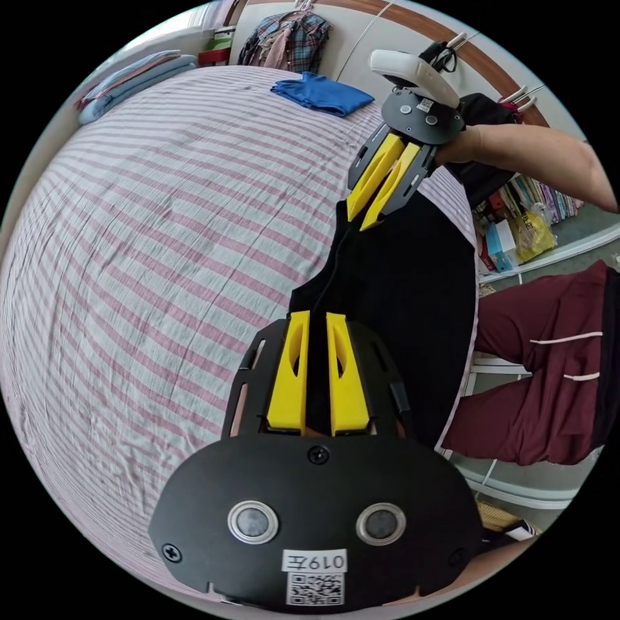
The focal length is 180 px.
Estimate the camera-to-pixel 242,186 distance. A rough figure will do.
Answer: About 206 mm
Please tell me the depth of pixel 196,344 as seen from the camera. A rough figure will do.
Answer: About 168 mm
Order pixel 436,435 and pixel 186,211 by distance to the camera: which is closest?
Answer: Pixel 186,211
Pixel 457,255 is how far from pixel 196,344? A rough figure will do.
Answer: About 471 mm
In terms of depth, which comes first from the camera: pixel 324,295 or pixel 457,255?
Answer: Pixel 324,295
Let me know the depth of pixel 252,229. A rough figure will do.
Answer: About 203 mm
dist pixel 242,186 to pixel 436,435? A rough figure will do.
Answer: About 499 mm
